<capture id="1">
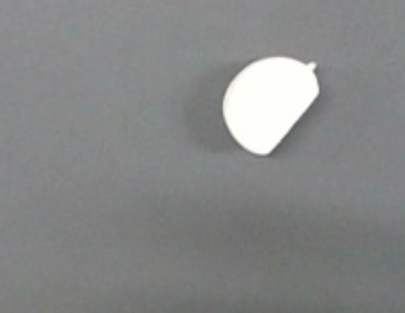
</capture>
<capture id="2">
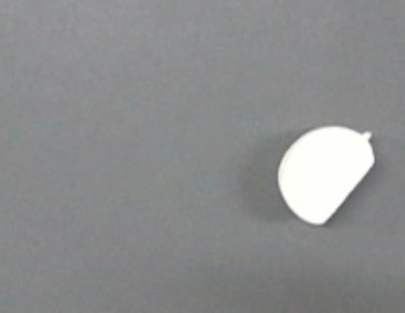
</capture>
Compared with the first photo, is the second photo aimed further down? no
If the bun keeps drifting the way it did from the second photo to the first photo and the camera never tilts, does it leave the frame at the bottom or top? top
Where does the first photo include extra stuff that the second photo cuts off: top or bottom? bottom
